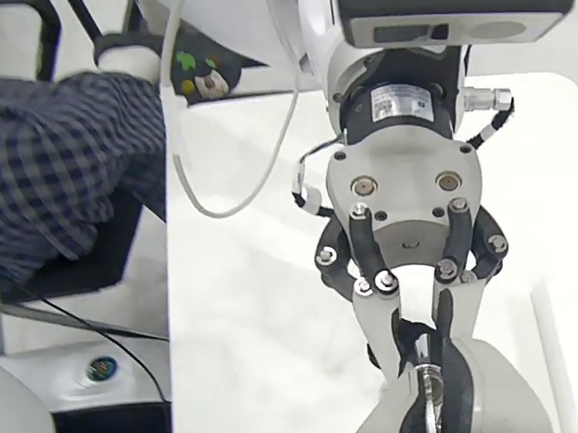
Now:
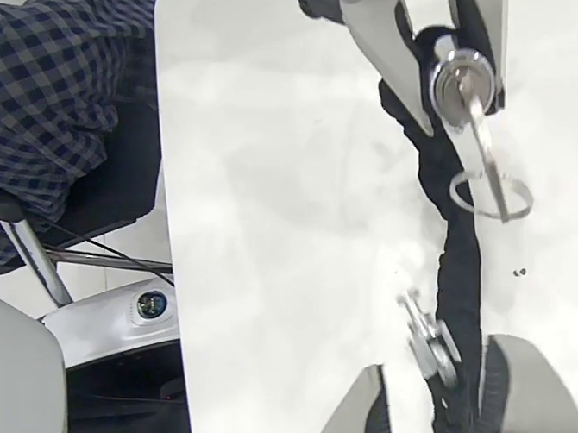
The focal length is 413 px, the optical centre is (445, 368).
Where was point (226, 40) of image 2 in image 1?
[233, 179]
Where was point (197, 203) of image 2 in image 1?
[197, 309]
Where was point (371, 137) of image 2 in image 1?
hidden
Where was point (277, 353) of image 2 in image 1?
out of view
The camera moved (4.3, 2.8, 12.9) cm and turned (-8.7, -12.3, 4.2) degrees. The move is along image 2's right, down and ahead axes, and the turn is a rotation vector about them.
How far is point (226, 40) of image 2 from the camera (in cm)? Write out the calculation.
Match in image 1: (233, 179)
Lens distortion: too large to triangulate
Estimated depth ≈ 39.9 cm
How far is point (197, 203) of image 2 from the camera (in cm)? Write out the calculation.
Match in image 1: (197, 309)
Lens distortion: small
With the camera's turn undone = (197, 309) rotated by (8.7, 12.3, -4.2) degrees = (295, 266)
Shift in x = 295 - 197 = 98 px
Pixels from centre = 295 - 445 = -150 px
Depth = (focal length · move right - pixels from centre · move ahead) / shift = (413 · 4.3 - (-150) · 12.9) / 98 = (1775.9 - (-1935)) / 98 = 3710.9 / 98 = 37.9 cm
